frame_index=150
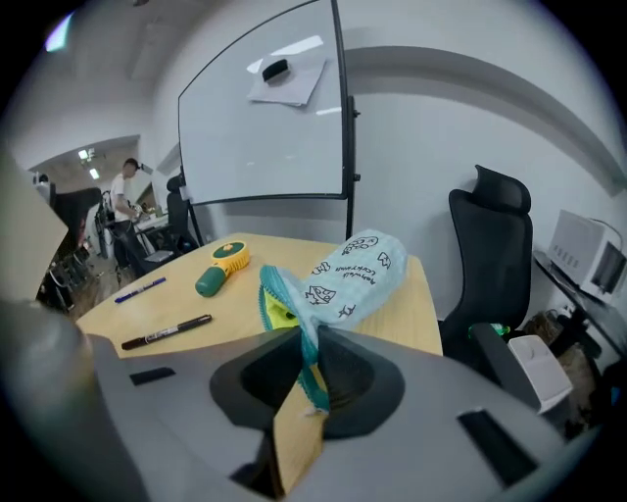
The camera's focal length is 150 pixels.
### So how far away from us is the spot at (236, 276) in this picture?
about 25.5 centimetres

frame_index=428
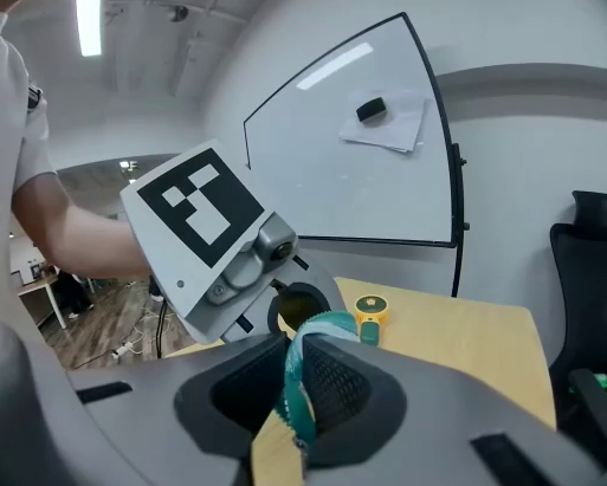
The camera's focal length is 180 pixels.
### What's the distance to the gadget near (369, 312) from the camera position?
about 34.6 centimetres

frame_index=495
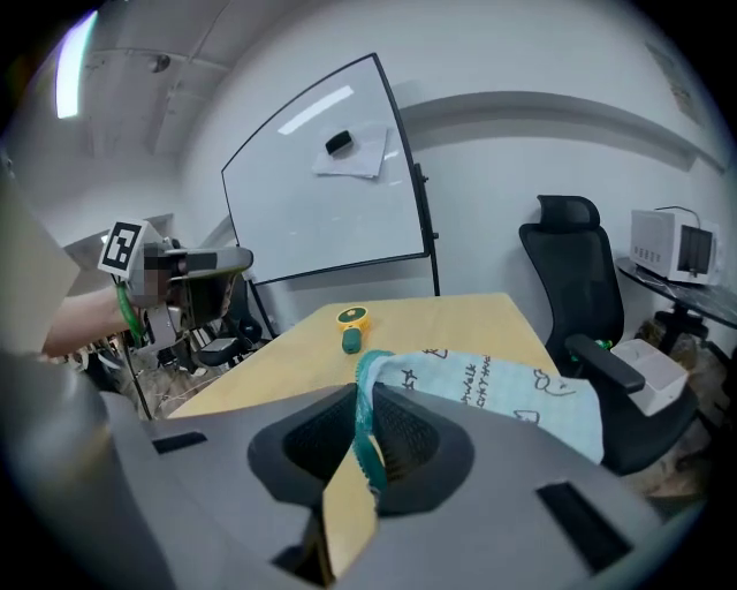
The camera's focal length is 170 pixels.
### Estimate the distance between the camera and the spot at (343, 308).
about 58.8 centimetres

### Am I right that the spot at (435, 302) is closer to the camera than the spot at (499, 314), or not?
nope

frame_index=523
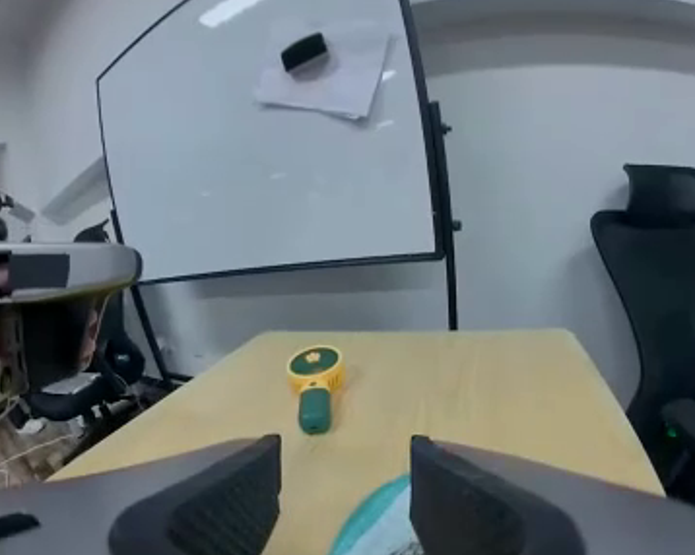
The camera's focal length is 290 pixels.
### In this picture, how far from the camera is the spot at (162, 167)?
about 83.0 centimetres

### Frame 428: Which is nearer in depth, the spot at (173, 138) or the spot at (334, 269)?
the spot at (334, 269)

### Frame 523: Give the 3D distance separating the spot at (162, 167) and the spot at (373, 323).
about 89.2 centimetres

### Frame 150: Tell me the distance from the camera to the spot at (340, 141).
about 39.0 centimetres

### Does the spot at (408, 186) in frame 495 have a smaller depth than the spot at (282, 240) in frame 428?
nope

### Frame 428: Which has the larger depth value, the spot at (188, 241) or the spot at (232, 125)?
the spot at (232, 125)

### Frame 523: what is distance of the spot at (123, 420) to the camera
about 119.1 centimetres

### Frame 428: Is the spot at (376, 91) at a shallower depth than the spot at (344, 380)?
nope

